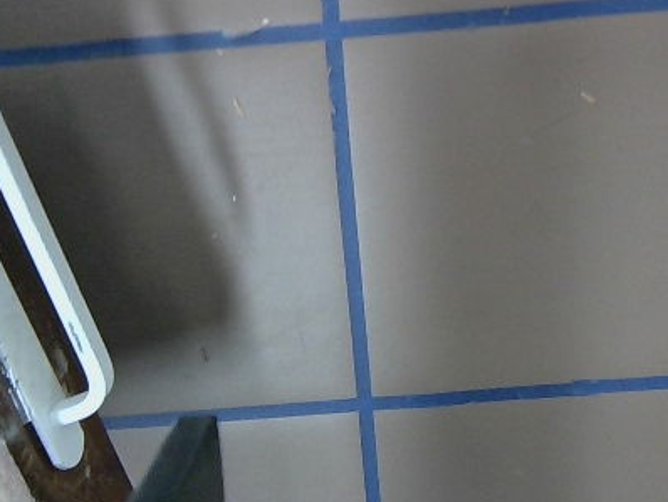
| the handle at (32, 227) depth from viewpoint | 32.9 centimeters. |
| estimated depth of the surface at (608, 294) | 48.2 centimeters. |
| the surface at (375, 31) distance from viewpoint | 44.5 centimeters. |
| the surface at (531, 136) depth (from camera) | 45.6 centimeters. |
| further back: the surface at (368, 442) or the surface at (395, 104) | The surface at (368, 442). |
| the surface at (605, 257) z-depth | 47.5 centimeters. |
| camera-to-surface at (490, 215) distance | 47.3 centimeters. |
